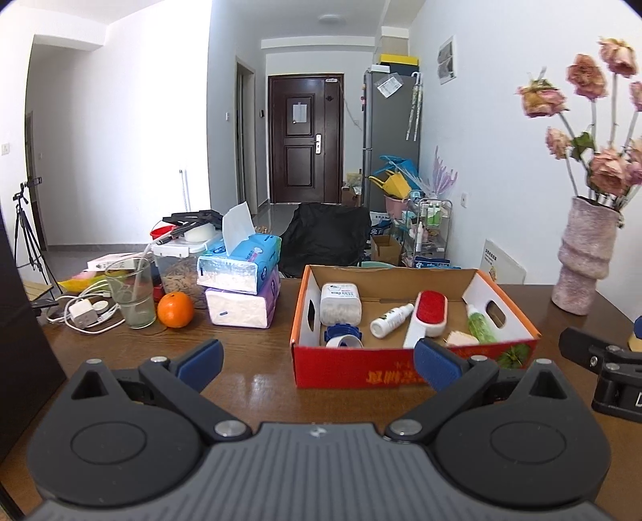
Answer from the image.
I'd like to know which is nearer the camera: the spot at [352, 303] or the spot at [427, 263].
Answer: the spot at [352, 303]
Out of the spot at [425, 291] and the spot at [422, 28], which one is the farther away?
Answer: the spot at [422, 28]
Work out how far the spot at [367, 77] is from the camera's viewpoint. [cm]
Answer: about 251.0 cm
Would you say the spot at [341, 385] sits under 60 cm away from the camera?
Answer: yes
